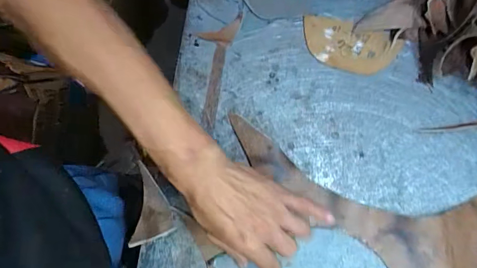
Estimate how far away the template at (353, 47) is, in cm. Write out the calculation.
Edges: (302, 17), (403, 46)
Actual span ≈ 14.0 cm
Apparent span = √((403 - 302)² + (46 - 17)²) = 105 px
Focal length ≈ 360 px
Depth = focal length · actual span / apparent span = 360 · 14.0 / 105 = 48.0 cm
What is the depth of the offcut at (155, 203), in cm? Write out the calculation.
Edges: (139, 160), (128, 247)
Actual span ≈ 10.2 cm
Apparent span = √((139 - 128)² + (247 - 160)²) = 88 px
Depth = focal length · actual span / apparent span = 360 · 10.2 / 88 = 41.7 cm
